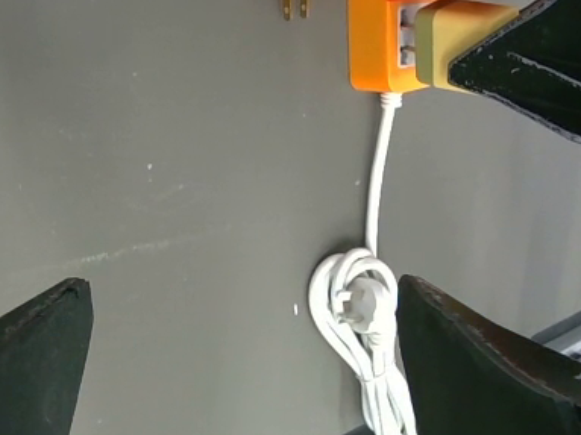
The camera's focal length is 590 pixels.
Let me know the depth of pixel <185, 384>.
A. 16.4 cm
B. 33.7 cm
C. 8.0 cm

B

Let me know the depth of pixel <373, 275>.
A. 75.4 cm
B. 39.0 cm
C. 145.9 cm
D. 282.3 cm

B

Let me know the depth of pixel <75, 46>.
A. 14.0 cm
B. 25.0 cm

B

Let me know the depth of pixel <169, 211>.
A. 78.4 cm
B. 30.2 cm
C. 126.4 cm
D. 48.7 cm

B

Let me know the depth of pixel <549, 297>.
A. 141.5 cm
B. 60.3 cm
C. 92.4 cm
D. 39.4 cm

B

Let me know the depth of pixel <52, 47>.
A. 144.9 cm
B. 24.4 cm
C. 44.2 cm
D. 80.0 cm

B

